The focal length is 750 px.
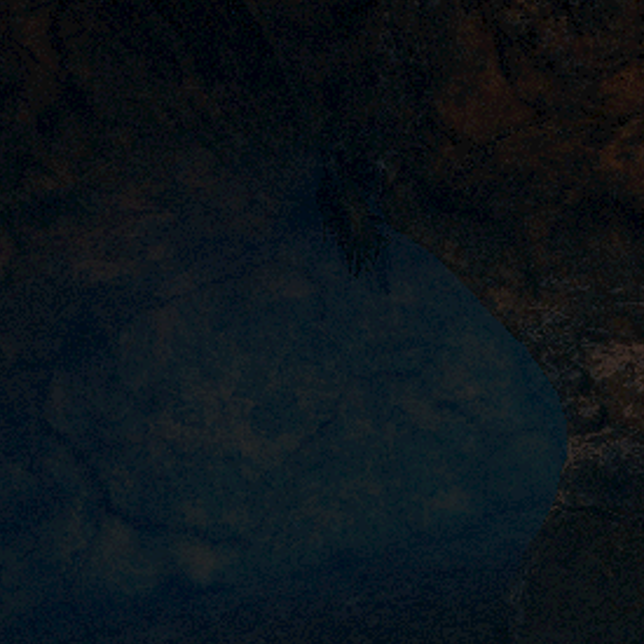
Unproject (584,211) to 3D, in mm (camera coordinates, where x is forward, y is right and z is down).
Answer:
(5302, 1778, -763)

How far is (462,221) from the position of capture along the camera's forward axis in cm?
624

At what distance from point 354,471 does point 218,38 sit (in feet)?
21.8

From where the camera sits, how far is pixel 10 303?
7966 mm

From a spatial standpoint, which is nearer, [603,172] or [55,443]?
[603,172]

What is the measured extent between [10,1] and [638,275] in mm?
4560

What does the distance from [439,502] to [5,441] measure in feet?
20.3

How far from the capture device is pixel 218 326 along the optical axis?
10.8 m

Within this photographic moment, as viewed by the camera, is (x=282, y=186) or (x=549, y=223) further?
(x=282, y=186)

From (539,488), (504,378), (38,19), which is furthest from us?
(504,378)

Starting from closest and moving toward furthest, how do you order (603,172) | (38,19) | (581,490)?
(603,172) < (38,19) < (581,490)

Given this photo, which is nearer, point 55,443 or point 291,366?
point 55,443

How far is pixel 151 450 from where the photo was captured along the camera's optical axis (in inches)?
415

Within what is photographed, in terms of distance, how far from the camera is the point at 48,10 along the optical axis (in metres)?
4.95

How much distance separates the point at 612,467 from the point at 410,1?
12.2ft

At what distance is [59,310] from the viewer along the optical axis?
8.70 m

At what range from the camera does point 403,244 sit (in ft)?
38.4

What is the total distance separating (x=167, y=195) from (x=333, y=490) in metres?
4.89

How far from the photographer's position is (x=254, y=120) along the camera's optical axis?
6936 mm

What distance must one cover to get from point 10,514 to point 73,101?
621 cm

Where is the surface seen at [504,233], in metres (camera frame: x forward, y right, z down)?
(6.04, 1.42, -0.71)

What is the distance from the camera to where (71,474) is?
10059mm

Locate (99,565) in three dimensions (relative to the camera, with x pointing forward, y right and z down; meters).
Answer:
(9.95, -3.02, 3.27)
